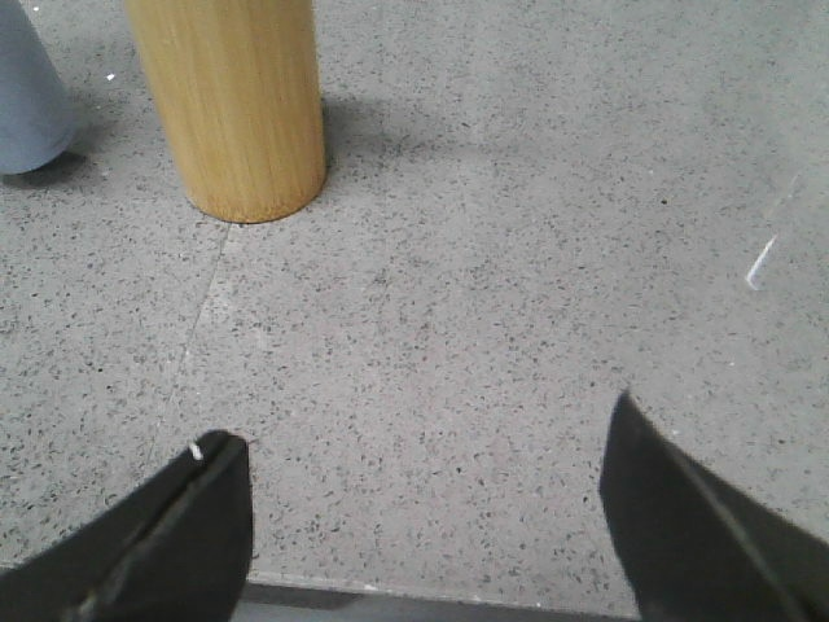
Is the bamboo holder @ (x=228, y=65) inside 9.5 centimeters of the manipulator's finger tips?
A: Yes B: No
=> B: No
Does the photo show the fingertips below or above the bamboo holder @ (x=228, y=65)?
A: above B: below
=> B: below
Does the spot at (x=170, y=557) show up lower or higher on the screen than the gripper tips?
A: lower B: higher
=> A: lower
